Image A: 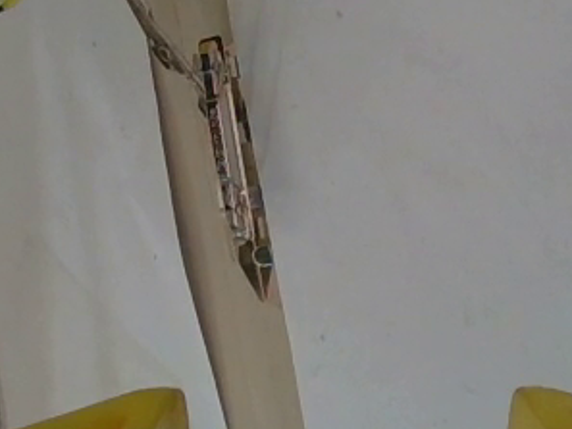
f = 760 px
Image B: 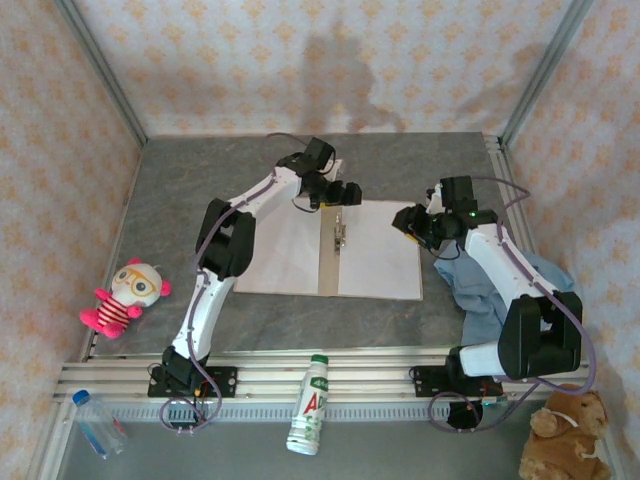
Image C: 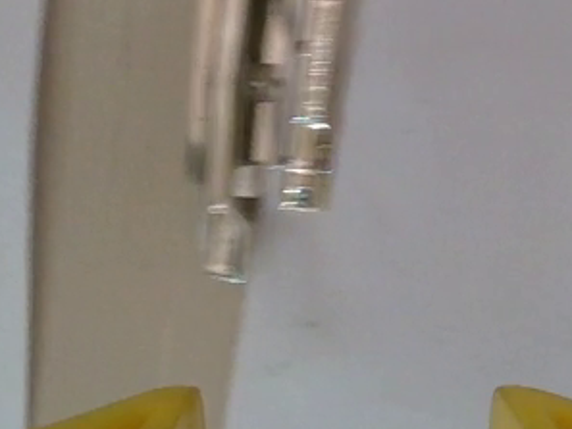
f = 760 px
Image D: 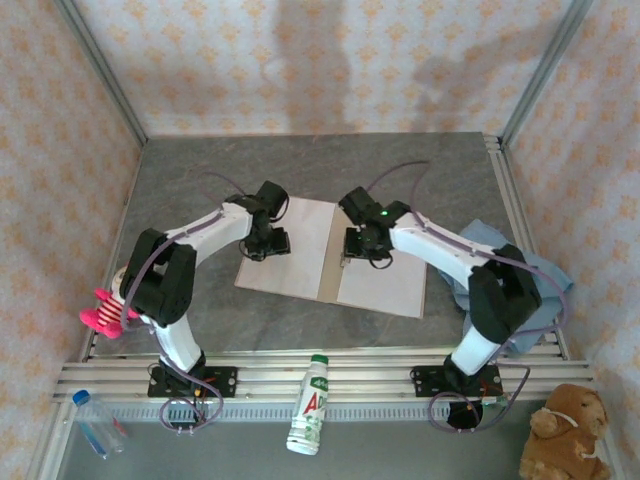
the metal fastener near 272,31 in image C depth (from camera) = 16.5 cm
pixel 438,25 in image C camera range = 15.6 cm
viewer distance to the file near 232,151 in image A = 29.1 cm
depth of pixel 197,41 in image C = 17.0 cm
